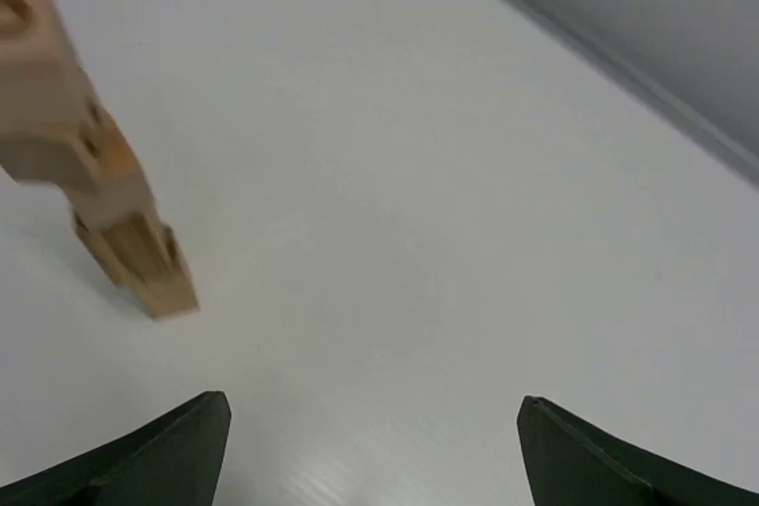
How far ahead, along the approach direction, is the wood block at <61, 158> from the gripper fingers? 7.4 cm
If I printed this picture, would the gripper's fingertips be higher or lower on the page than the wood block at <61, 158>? lower
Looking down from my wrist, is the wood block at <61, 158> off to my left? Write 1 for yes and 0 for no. 1
